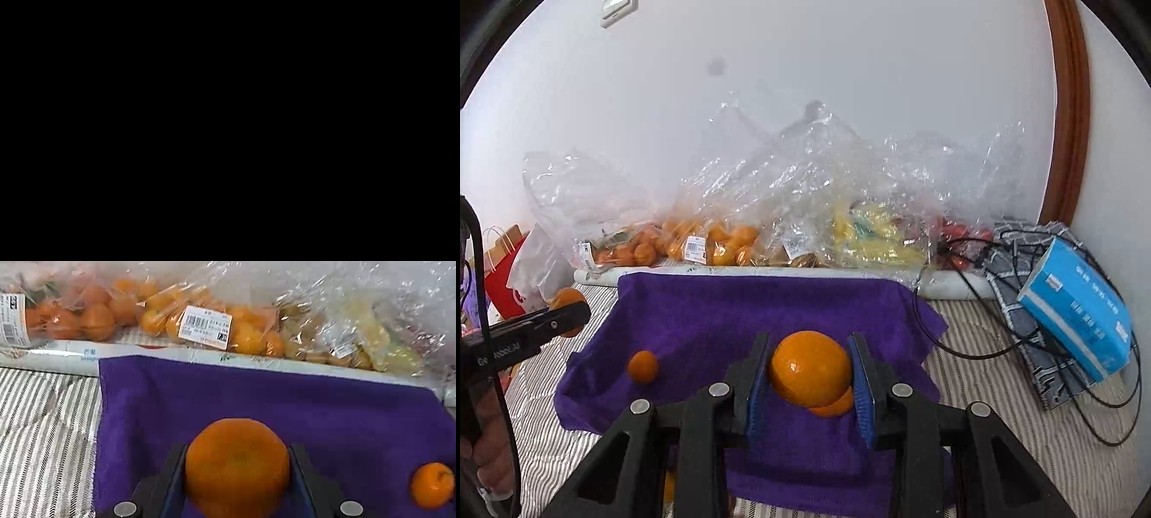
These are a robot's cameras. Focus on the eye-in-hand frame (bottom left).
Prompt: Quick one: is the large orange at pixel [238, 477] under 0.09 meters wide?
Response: yes

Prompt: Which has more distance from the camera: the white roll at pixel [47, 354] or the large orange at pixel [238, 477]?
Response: the white roll

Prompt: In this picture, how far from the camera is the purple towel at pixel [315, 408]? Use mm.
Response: 287 millimeters

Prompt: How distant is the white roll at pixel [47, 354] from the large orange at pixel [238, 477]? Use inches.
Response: 9.6 inches

